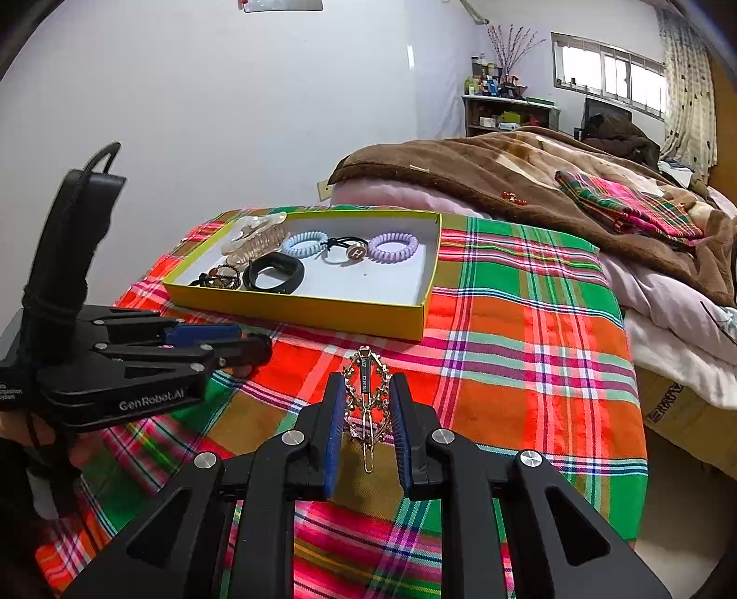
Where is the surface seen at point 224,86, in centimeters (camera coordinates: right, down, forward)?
(-50.9, -77.2, 72.7)

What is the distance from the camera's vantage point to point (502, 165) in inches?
22.02

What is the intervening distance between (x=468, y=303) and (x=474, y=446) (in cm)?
16.6

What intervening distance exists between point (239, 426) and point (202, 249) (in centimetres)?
24.6

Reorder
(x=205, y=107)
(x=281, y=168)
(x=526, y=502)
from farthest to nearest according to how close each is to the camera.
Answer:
(x=281, y=168) > (x=205, y=107) > (x=526, y=502)

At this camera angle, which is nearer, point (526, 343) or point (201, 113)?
point (526, 343)

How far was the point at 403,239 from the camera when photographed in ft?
1.008

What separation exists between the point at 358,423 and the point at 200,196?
1.040 m

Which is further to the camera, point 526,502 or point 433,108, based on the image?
point 433,108

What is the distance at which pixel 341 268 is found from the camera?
281mm

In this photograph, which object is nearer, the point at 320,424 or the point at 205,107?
the point at 320,424

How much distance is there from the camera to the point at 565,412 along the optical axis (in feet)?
0.450

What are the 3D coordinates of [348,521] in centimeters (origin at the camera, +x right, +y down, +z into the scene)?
(-0.9, 11.0, 11.3)

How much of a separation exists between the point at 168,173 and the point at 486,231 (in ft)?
3.213

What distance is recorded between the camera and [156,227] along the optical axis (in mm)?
777

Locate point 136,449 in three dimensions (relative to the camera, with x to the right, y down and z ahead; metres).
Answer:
(-0.174, 0.110, 0.141)

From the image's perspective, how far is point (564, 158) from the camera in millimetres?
718

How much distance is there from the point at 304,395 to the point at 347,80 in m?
1.429

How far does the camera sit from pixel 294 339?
21.7cm

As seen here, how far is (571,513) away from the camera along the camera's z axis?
1.62 inches

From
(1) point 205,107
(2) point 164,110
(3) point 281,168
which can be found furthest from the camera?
(3) point 281,168

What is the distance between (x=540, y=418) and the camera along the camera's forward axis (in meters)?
0.138

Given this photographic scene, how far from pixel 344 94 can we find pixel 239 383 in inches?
54.25
